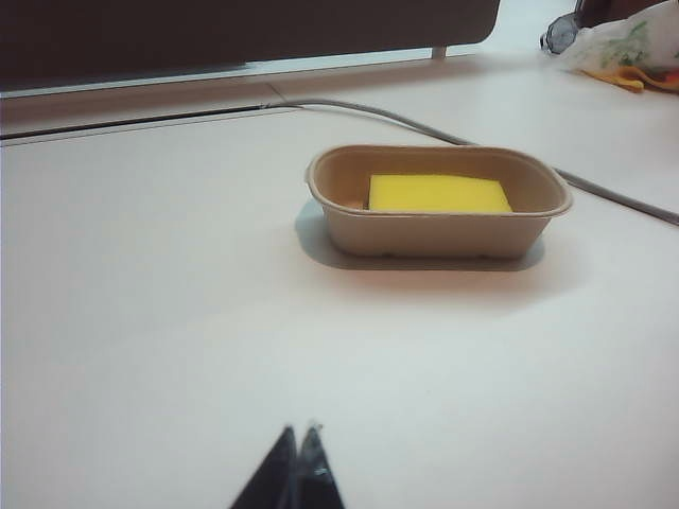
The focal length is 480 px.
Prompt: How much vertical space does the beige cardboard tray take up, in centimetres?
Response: Approximately 5.0 centimeters.

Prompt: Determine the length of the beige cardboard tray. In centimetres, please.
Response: Approximately 17.1 centimeters.

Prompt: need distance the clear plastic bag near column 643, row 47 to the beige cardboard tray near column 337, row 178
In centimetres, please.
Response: Approximately 58.0 centimeters.

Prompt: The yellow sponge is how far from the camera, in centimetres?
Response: Approximately 36.3 centimeters.

